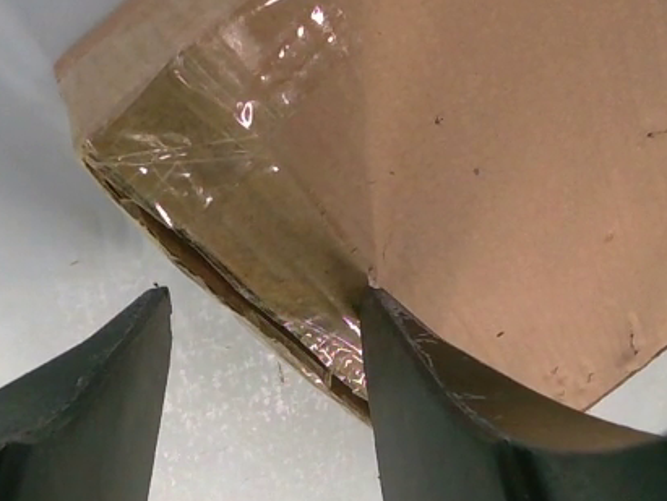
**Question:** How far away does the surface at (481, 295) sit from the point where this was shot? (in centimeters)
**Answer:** Somewhere near 17.1 cm.

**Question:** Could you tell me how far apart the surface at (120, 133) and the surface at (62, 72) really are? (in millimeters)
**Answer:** Close to 23 mm.

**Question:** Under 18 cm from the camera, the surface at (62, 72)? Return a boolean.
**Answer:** true

